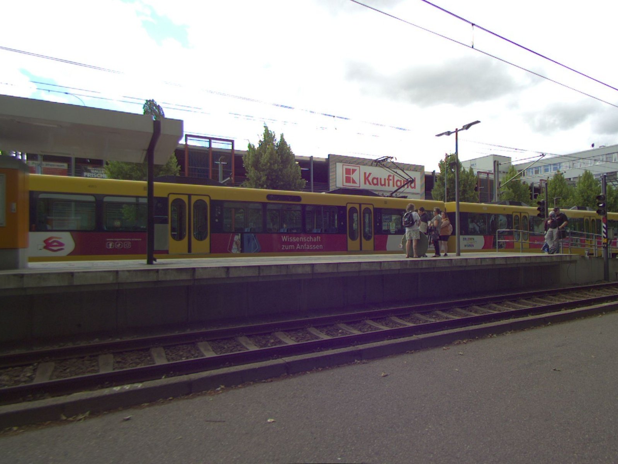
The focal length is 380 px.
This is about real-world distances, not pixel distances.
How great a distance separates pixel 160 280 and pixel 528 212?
2208cm

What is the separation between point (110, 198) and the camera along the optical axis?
12.9 meters

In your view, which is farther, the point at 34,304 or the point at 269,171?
the point at 269,171

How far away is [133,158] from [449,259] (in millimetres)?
8352

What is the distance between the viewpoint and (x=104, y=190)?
41.8 feet

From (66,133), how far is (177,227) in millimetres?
8869

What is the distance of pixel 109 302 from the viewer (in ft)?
22.3

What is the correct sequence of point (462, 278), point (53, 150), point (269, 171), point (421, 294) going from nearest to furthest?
point (53, 150)
point (421, 294)
point (462, 278)
point (269, 171)

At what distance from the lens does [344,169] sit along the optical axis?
154 ft

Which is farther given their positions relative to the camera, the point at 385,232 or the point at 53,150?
the point at 385,232

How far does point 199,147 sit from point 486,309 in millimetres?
36146

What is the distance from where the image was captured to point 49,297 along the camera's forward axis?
253 inches

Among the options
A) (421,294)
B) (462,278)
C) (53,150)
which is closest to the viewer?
(53,150)

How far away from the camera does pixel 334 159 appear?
46.3 m

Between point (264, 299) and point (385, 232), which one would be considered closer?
point (264, 299)

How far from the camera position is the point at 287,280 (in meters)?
8.43

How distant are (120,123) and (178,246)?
7228mm

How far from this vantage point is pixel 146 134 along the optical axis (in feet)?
24.6

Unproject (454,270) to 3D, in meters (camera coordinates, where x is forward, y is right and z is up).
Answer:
(10.97, 4.29, -1.08)

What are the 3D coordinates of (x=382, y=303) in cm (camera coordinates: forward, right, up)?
(920, 180, -168)

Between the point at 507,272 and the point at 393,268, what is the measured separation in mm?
5503

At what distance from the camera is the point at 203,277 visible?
695 cm

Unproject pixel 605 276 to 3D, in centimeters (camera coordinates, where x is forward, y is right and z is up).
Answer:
(1463, 1192, -171)
